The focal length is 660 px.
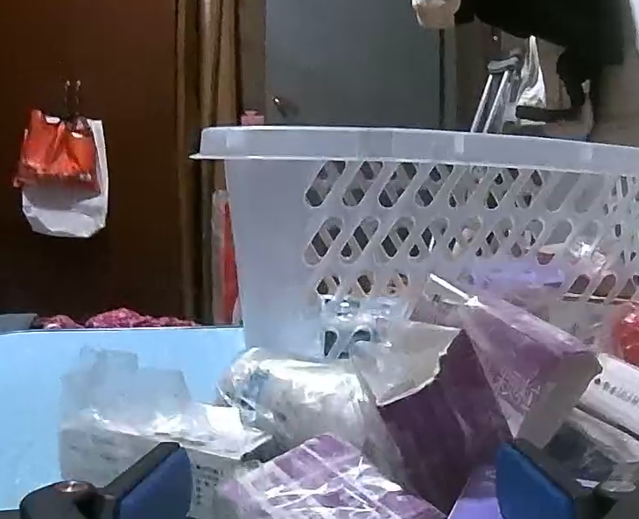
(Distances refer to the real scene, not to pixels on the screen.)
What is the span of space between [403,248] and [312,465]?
0.146 meters

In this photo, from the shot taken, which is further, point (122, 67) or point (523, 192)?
point (122, 67)

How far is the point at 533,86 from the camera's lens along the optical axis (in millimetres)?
1471

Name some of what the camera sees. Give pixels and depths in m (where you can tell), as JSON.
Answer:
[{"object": "blue table", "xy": [10, 412], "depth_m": 0.287}, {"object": "clear plastic basket", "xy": [457, 220]}]

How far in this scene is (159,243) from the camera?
2.388 meters

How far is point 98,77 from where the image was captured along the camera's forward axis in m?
2.268

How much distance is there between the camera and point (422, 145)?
277 mm

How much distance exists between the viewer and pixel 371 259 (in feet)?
0.978

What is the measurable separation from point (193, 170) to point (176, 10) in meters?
0.634

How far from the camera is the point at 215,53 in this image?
2.639 m

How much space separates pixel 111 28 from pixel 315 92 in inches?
34.96

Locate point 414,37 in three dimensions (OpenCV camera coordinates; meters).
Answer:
(0.403, -0.968, 2.703)

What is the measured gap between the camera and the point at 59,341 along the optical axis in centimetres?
39.9

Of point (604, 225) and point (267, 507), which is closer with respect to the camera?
point (267, 507)

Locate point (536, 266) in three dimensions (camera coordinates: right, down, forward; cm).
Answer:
(10.5, 0.3, 30.7)

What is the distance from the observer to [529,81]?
1.475m

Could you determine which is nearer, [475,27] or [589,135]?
[589,135]

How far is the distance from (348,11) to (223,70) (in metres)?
0.581
